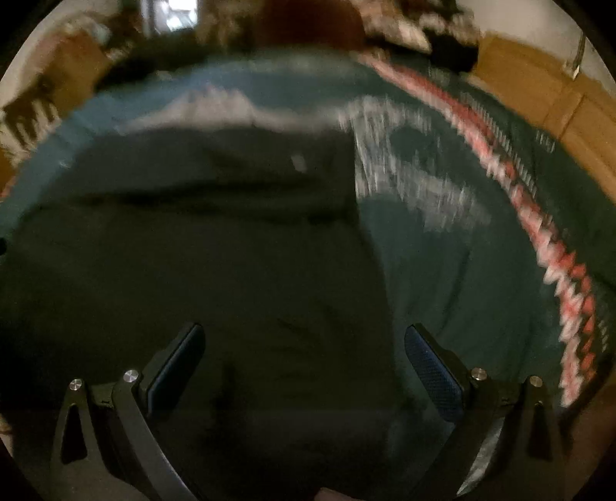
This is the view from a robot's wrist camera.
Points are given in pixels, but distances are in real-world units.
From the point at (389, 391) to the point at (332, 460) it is 2.5 in.
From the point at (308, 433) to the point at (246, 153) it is 10.3 in.
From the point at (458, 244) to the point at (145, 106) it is 26.3 in.
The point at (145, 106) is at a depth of 15.0 in.
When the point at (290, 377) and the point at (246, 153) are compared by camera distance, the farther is the point at (246, 153).
